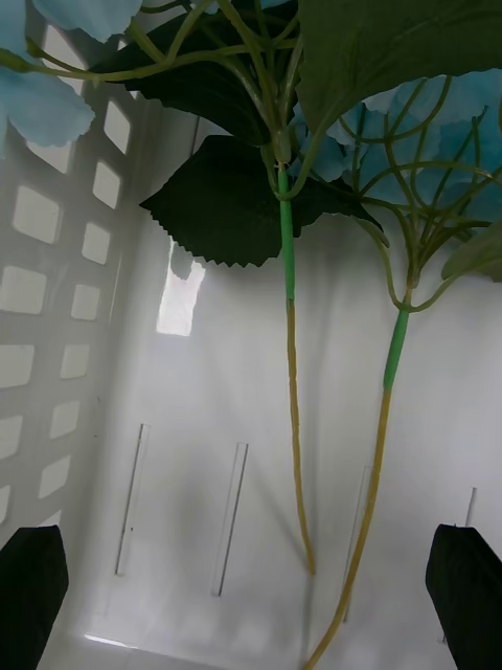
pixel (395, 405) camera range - 19.9 centimeters
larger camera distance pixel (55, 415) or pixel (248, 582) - Pixel (248, 582)
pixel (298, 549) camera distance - 20.0 centimeters
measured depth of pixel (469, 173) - 18.0 centimeters
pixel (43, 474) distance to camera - 17.3 centimeters
